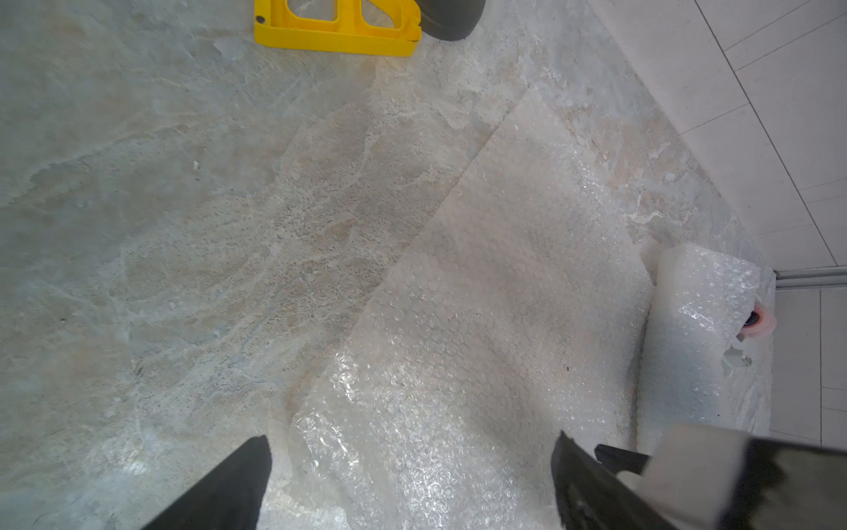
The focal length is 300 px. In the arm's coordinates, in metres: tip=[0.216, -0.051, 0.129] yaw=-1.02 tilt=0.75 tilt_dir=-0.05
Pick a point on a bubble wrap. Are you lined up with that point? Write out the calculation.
Bubble wrap: at (486, 356)
Spot straight below the gripper: (335, 372)
Error right in the picture ≈ 0.127 m
Error up in the picture ≈ 0.002 m
Picture right, in the arm's axes = (cos(yaw), sin(yaw)) = (cos(-1.02), sin(-1.02)) = (0.523, -0.852)
Picture up, in the arm's axes = (-sin(yaw), cos(yaw)) = (0.852, 0.523)
Move = error right × picture right + error up × picture up = 0.127 × (0.523, -0.852) + 0.002 × (0.852, 0.523) = (0.068, -0.107) m
Goal = tip + move = (0.216, -0.051) + (0.068, -0.107) = (0.284, -0.158) m
Distance to move = √(0.068² + (-0.107)²) = 0.127 m
Lined up (within 0.02 m)? 0.127 ≥ 0.02, so no
